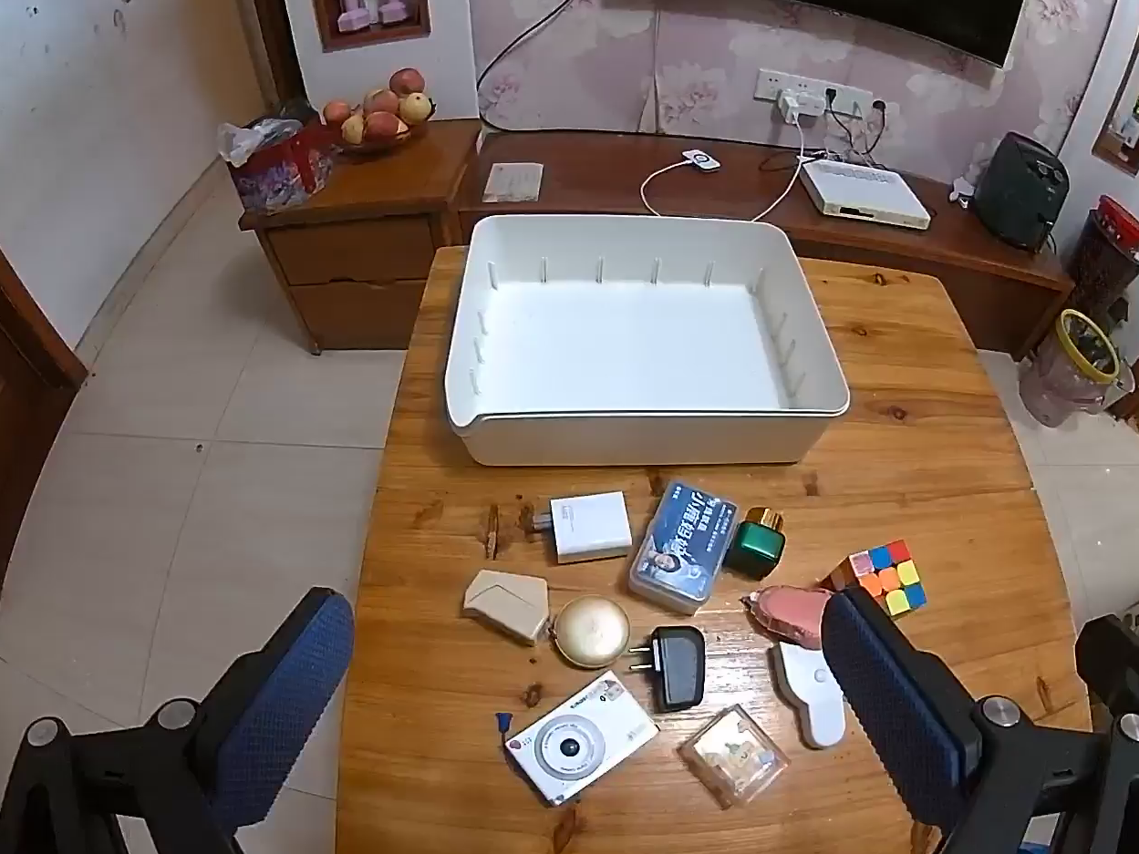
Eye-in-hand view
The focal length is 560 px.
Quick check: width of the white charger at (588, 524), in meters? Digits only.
0.055
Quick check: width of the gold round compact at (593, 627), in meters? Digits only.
0.052
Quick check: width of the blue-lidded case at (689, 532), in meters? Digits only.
0.057
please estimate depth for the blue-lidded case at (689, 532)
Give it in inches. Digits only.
15.2
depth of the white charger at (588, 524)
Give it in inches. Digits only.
15.6
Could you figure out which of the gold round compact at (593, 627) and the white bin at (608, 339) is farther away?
white bin
